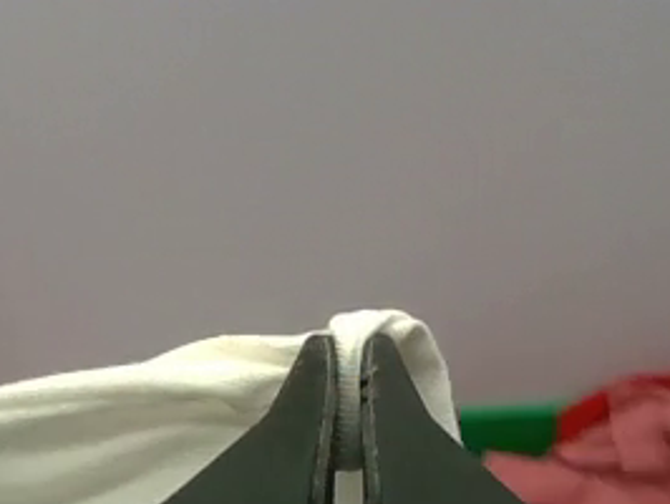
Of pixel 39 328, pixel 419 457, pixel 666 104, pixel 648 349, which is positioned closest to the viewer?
pixel 419 457

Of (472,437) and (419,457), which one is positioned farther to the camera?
(472,437)

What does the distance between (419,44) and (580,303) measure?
263 millimetres

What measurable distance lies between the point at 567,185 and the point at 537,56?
11.0 cm

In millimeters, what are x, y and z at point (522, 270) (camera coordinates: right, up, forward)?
(156, -15, 821)

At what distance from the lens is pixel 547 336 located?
85.2 cm

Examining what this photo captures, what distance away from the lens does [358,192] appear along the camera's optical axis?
807mm

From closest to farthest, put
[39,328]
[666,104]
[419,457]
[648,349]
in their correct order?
[419,457]
[666,104]
[648,349]
[39,328]

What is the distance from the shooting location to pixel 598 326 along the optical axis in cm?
83.8

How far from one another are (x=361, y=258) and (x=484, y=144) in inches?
5.81

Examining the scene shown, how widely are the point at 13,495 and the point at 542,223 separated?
26.44 inches

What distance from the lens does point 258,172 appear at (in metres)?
0.812

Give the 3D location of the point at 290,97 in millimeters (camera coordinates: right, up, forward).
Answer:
(-34, 121, 772)

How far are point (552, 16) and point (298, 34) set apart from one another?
7.41 inches

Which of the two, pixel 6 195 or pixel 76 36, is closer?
pixel 76 36

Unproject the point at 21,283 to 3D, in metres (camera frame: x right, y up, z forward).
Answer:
(-0.284, -0.028, 0.904)

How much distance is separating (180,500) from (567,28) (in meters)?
0.673

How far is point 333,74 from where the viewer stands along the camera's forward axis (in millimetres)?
756

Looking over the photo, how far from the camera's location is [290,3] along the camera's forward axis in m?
0.732

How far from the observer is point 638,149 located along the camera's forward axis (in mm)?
750

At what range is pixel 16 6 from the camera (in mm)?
765

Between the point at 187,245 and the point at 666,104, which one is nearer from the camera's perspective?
the point at 666,104

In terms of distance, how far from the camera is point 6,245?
2.905 ft
